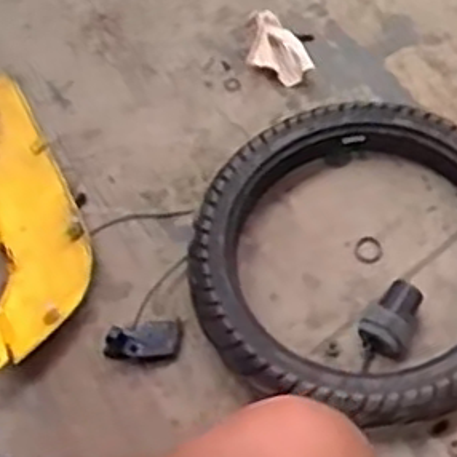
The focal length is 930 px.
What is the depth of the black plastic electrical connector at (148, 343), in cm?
95.0
